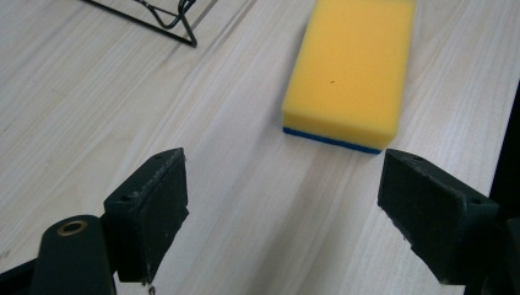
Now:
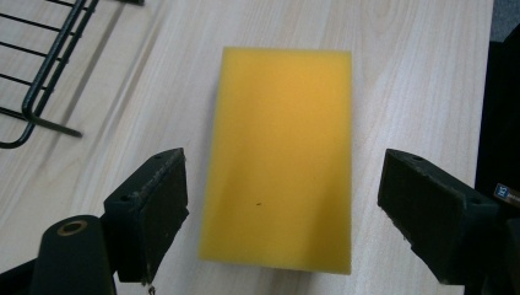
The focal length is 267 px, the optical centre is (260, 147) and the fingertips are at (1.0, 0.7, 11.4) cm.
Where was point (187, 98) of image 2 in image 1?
[278, 32]
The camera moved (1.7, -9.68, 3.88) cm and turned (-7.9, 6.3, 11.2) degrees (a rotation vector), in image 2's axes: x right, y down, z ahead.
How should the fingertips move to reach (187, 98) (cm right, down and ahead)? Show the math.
Match in image 1: (278, 32)
Lens distortion: small
Corrected for the turn = (278, 32) rotated by (7.9, -6.3, -11.2) degrees = (221, -13)
Parallax in y = -13 - 98 = -111 px
Pixels from centre = -13 - 147 = -160 px
Depth = (focal length * move down - pixels from centre * move ahead) / parallax = (267 * (-9.68) - (-160) * 3.88) / (-111) = (-2584.56 - (-620.8)) / (-111) = -1963.76 / (-111) = 17.7 cm
Right of the camera = (x - centre x) * depth / focal length = (187 - 260) * 17.7 / 267 = -4.8 cm
Down from the camera = (y - centre y) * depth / focal length = (98 - 147) * 17.7 / 267 = -3.2 cm
From the fingertips = (right, down, depth) - fingertips = (-4.8, -3.2, 17.7) - (1.0, 0.7, 11.4) = (-5.8, -3.9, 6.3) cm
If I closed now, would that point be between the fingertips? no
